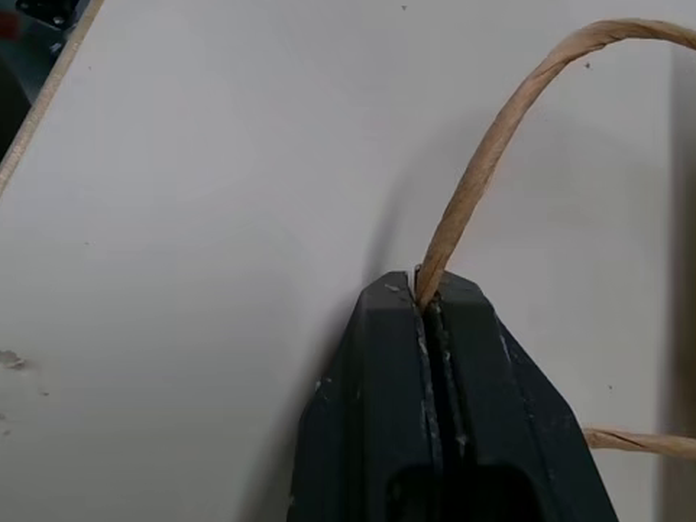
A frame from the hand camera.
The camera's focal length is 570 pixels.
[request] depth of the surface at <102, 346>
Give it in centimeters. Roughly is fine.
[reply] 8
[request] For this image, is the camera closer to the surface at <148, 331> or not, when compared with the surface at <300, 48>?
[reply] Yes
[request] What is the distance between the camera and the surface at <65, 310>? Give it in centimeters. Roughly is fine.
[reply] 8
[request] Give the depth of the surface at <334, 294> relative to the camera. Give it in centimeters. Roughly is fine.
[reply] 10
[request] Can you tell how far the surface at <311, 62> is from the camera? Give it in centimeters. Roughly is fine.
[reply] 11
